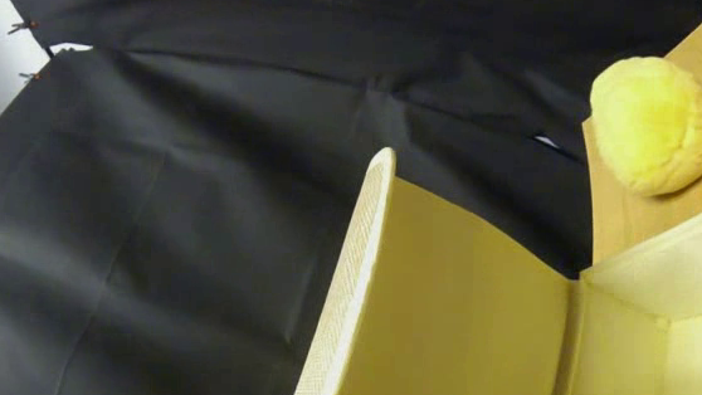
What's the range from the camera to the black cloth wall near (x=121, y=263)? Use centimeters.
It's about 66.9 centimeters away.
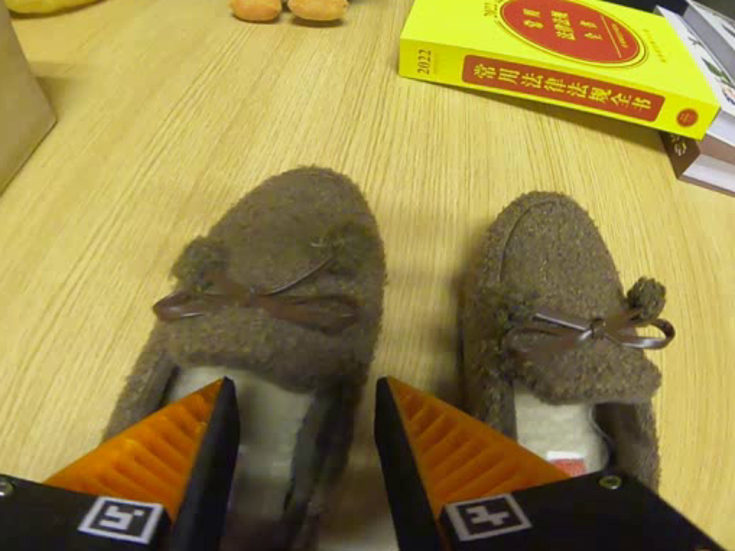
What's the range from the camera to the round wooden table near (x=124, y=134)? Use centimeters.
It's about 28.5 centimeters away.
